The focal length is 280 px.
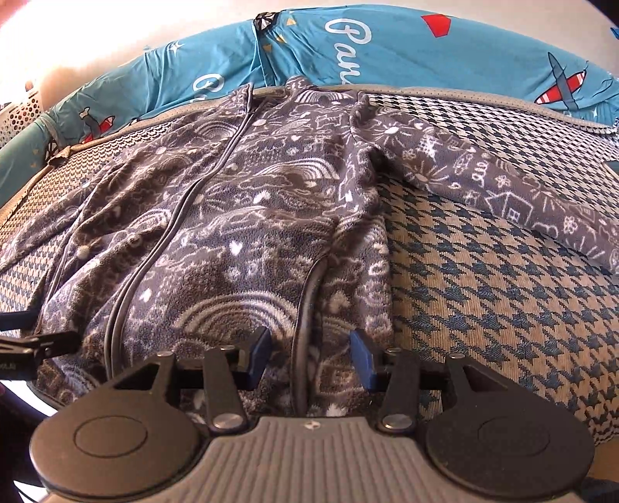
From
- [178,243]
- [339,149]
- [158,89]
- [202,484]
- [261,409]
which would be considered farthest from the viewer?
[158,89]

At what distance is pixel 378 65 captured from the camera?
0.431 m

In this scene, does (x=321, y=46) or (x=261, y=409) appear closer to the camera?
(x=261, y=409)

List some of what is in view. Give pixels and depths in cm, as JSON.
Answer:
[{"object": "jacket", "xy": [252, 201], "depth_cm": 25.2}]

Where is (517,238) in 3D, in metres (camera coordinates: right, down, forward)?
(0.182, -0.027, 0.206)

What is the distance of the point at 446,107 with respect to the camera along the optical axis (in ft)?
1.241

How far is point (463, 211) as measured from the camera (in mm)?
238

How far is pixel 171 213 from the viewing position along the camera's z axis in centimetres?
25.4

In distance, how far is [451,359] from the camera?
3.25 inches

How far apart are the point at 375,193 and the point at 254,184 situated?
112 millimetres

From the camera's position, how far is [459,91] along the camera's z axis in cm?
41.1

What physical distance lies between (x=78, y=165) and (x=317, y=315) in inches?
26.39

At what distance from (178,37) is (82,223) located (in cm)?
56.6

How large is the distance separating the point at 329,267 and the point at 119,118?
72.0cm

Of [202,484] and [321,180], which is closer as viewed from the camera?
[202,484]

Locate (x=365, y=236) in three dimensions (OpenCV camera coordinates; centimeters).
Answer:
(4.0, -2.4, 20.6)

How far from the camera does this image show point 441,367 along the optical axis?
0.083m

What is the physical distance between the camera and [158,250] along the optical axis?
221 mm
